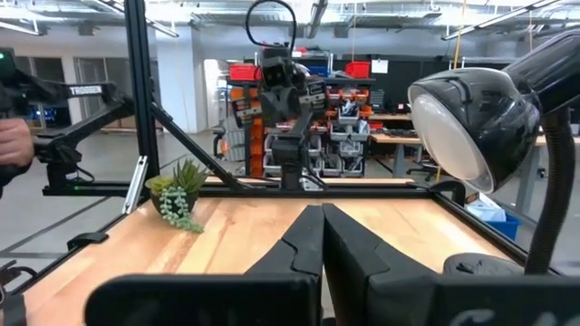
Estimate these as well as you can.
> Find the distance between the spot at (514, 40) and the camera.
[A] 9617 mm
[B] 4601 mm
B
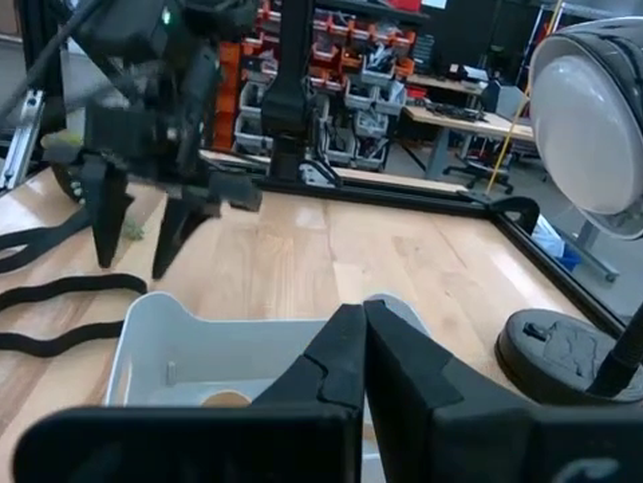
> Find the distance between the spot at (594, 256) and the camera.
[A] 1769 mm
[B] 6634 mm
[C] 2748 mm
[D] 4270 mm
C
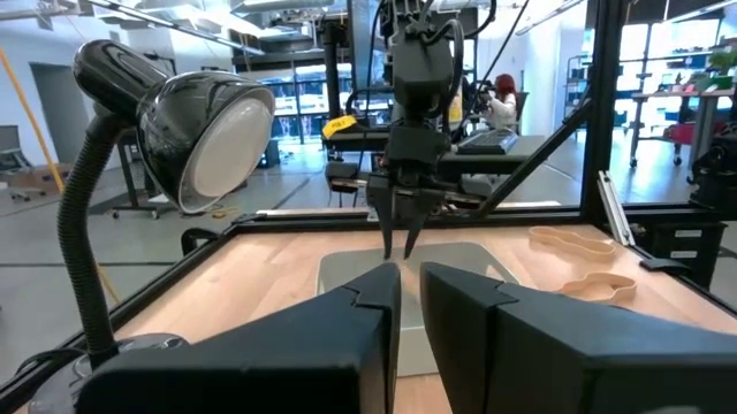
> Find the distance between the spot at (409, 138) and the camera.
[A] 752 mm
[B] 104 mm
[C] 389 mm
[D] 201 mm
C
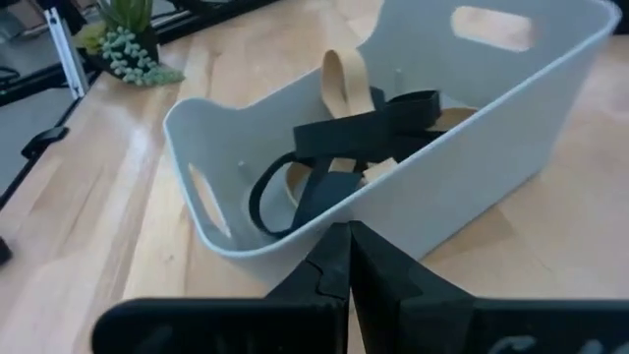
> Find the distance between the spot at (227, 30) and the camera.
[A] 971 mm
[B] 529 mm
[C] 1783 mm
B
